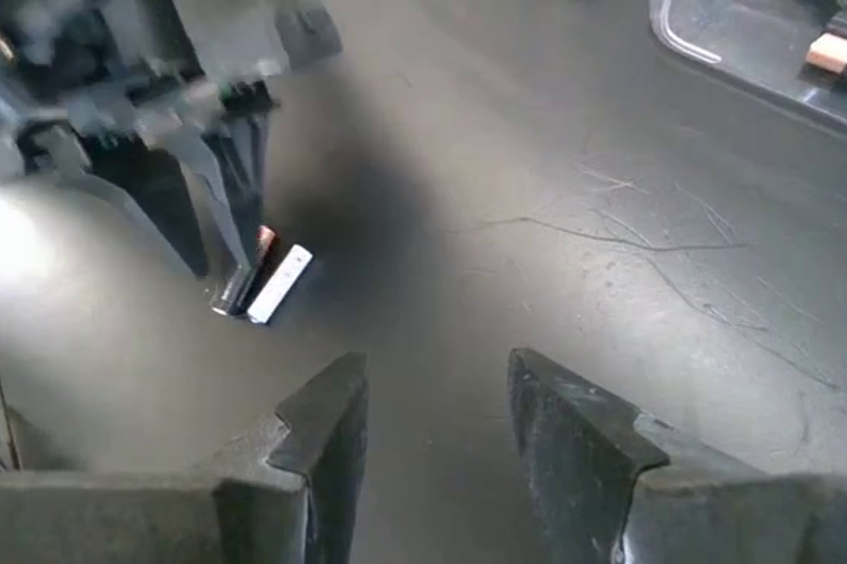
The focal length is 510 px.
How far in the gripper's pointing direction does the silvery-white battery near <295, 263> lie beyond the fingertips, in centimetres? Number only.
14.5
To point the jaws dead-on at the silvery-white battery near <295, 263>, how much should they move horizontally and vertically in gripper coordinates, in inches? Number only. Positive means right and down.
[-2.1, 0.9]
